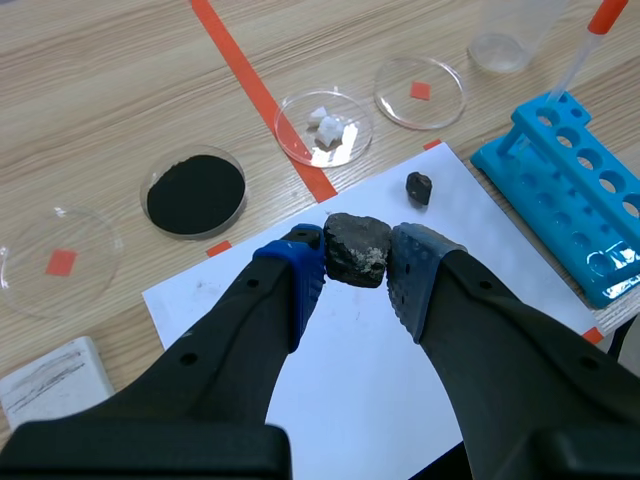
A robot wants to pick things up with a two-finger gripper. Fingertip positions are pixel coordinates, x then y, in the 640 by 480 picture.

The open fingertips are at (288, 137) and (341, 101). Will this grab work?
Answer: Yes

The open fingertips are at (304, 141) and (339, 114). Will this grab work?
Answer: Yes

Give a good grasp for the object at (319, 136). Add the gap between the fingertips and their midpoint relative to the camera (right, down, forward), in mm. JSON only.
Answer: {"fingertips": [[306, 144], [342, 116]], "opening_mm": 48, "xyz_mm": [1, -110, 370]}

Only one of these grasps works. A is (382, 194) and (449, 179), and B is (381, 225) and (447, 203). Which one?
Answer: A

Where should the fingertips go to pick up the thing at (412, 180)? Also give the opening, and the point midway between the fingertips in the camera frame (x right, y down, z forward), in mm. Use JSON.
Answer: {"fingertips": [[415, 169], [419, 216]], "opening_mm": 48, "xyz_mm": [82, -48, 344]}

